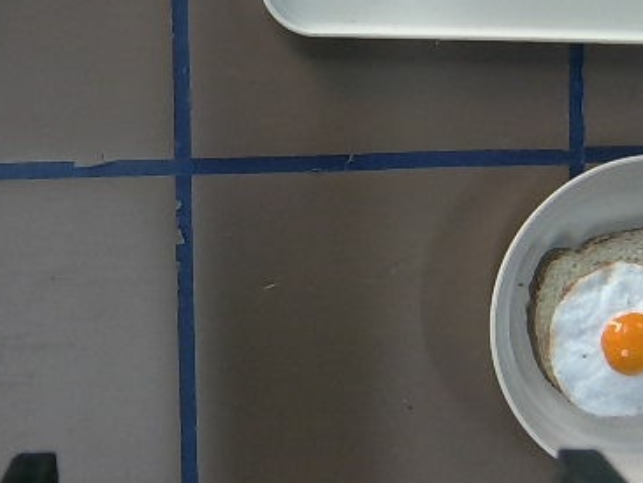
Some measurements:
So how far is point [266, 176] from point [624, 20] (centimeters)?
about 23.7 centimeters
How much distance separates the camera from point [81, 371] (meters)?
about 0.482 meters
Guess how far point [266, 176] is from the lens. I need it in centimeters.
about 48.5 centimeters
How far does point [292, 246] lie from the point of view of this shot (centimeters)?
about 49.3 centimeters
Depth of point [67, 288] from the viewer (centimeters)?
about 47.5 centimeters
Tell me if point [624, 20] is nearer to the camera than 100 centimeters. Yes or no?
yes
